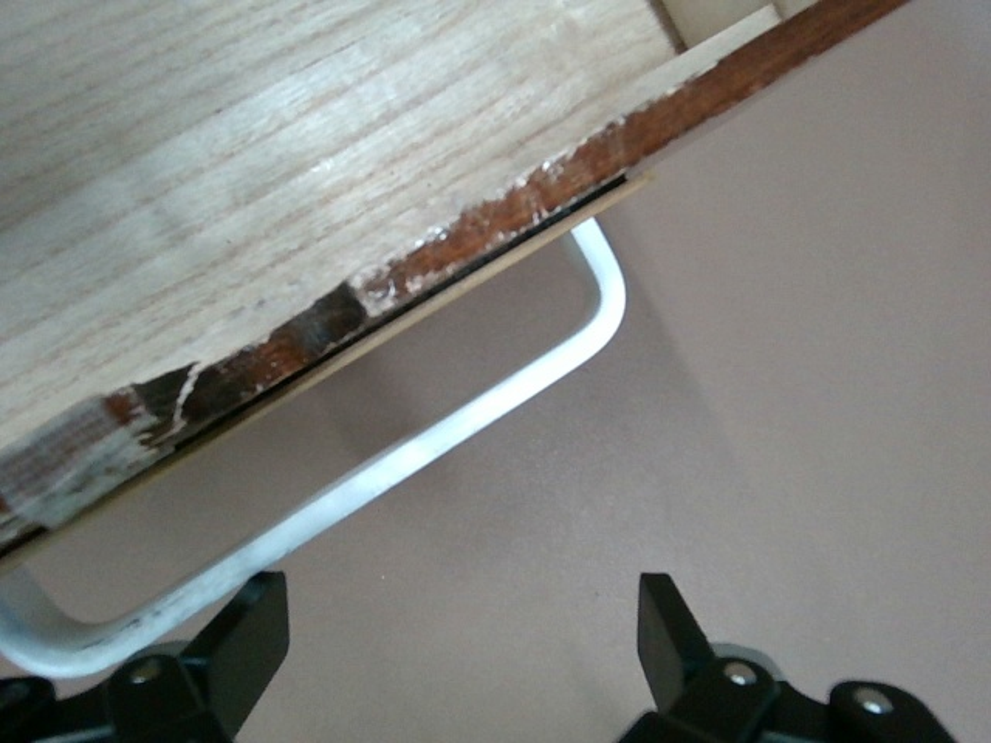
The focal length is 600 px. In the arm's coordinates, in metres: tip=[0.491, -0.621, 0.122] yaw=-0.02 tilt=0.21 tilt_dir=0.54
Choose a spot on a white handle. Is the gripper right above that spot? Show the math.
White handle: at (53, 646)
Spot straight below the gripper: (433, 511)
Error right in the image ≈ -0.091 m
Error up in the image ≈ 0.005 m, after correcting for the viewing angle (in raw pixels, the point is below the landing spot)
Image right, in the arm's axes = (cos(yaw), sin(yaw)) = (cos(-0.02), sin(-0.02)) = (1.000, -0.020)
Image up, in the arm's axes = (-sin(yaw), cos(yaw)) = (0.020, 1.000)
Move = error right * image right + error up * image up = -0.091 * (1.000, -0.020) + 0.005 * (0.020, 1.000) = (-0.091, 0.007) m
New position = tip + move = (0.491, -0.621) + (-0.091, 0.007) = (0.400, -0.614) m
Length of the move = sqrt((-0.091)^2 + 0.007^2) = 0.091 m
Lined up (within 0.02 m)? 0.091 >= 0.02, so no
